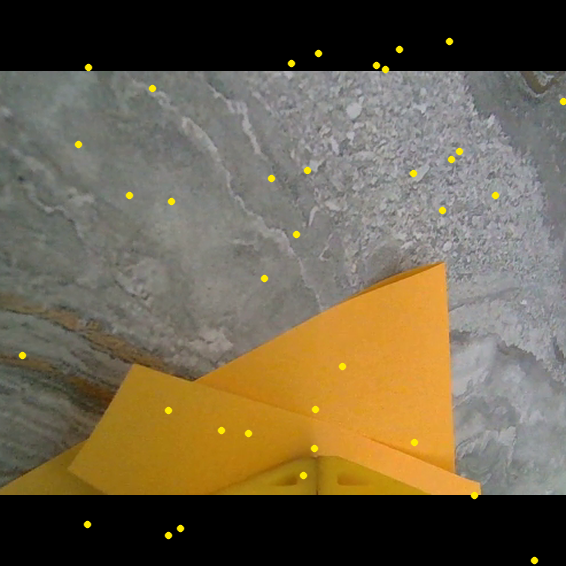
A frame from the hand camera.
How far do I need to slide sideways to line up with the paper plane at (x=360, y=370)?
Estimate: 0.009 meters right.

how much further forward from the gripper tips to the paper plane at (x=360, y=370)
Looks like 0.011 meters.

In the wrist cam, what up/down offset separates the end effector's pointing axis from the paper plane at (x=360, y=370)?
A correction of 0.020 meters up.

